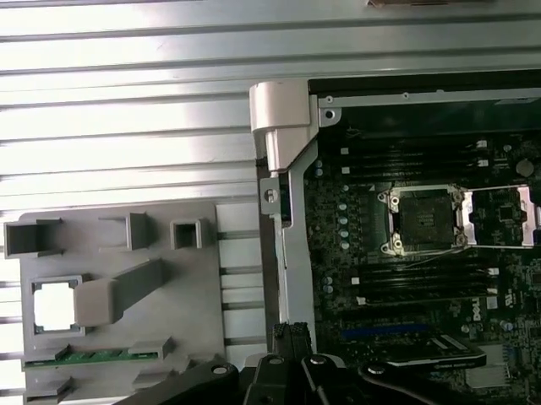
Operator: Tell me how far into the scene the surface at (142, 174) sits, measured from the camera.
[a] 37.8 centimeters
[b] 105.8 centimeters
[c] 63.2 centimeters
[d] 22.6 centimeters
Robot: a
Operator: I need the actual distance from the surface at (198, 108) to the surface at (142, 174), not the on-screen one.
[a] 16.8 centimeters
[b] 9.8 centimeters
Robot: b
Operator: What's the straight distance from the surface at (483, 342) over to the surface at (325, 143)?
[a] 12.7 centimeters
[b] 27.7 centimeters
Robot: b
